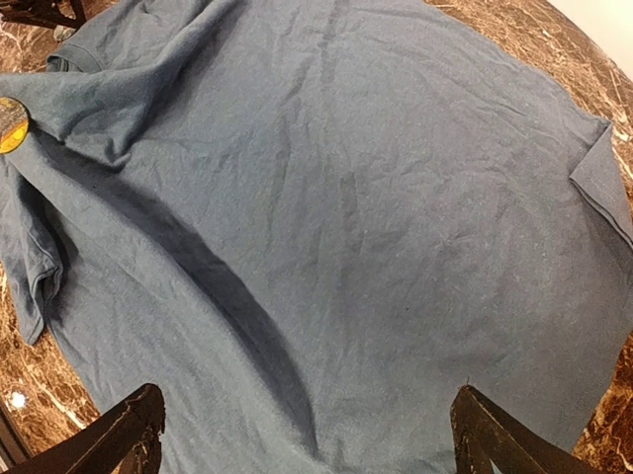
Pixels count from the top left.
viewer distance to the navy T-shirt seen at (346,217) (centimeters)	21.3
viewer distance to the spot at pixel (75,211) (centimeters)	18.6
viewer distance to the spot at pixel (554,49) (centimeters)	23.9
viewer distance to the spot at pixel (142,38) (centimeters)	24.0
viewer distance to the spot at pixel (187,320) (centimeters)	19.6
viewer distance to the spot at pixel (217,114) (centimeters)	23.1
